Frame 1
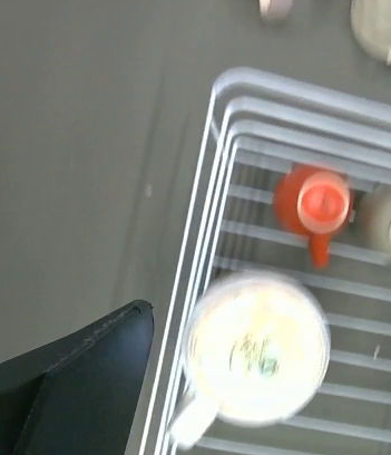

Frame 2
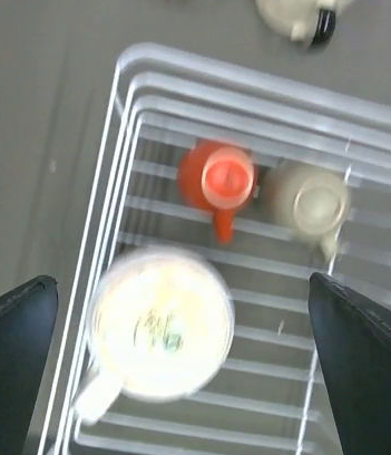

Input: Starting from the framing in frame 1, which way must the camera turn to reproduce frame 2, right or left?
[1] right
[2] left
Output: [1]
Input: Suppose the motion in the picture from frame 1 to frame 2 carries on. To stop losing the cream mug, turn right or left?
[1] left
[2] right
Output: [1]
